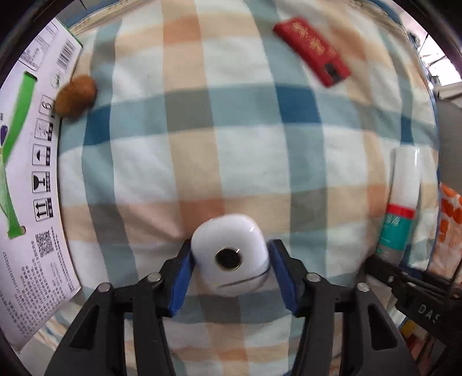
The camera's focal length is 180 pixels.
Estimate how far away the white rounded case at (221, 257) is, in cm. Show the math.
True span ~ 4.5 cm
Opposite edges: (196, 265), (266, 245)
Span in the image = sqrt((266 - 196)**2 + (265 - 245)**2) = 73 px
Depth = focal length * true span / span in the image = 180 * 4.5 / 73 = 11.1 cm
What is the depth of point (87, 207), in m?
0.102
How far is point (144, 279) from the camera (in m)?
0.072
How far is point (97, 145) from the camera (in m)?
0.098
